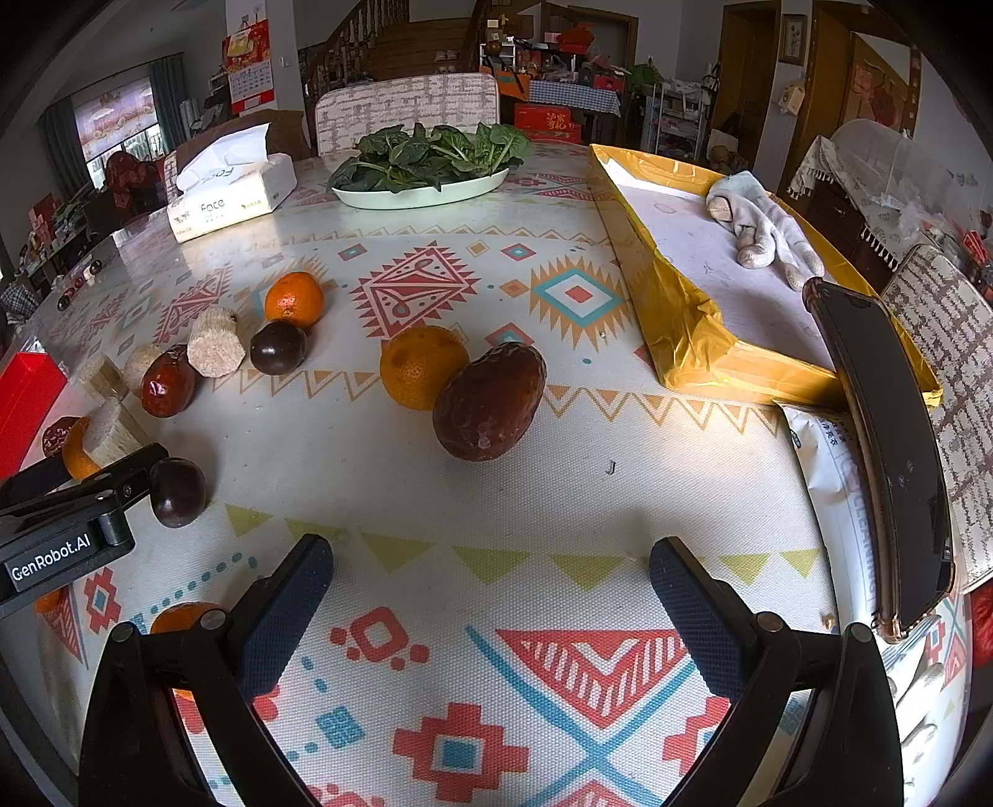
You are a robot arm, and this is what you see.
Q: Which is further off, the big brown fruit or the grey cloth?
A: grey cloth
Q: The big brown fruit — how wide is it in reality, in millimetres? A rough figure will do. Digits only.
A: 29
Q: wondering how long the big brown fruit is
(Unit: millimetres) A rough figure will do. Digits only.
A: 46
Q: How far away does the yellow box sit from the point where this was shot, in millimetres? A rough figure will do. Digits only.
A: 130
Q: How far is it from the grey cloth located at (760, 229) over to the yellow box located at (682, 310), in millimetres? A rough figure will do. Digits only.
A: 220
